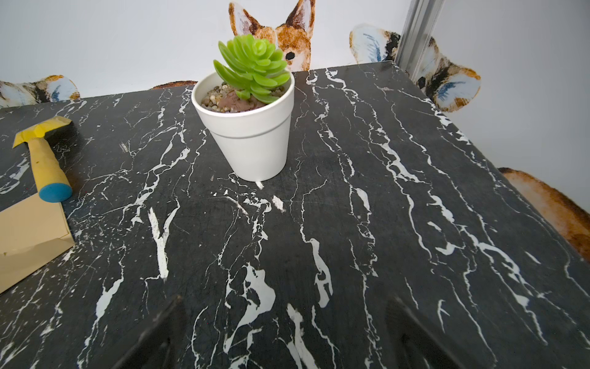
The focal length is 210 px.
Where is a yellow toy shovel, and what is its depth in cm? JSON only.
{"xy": [48, 159], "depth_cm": 23.5}
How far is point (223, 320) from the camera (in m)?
0.15
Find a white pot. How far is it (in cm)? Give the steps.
Pixel: (252, 140)
Opposite edges: (205, 126), (290, 128)
Apparent size = sqrt((290 - 205)**2 + (128 - 126)**2) = 85 px
True size ~ 7.4 cm
Depth = focal length * true size / apparent size = 210 * 7.4 / 85 = 18.3 cm
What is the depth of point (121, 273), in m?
0.18
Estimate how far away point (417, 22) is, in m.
0.36
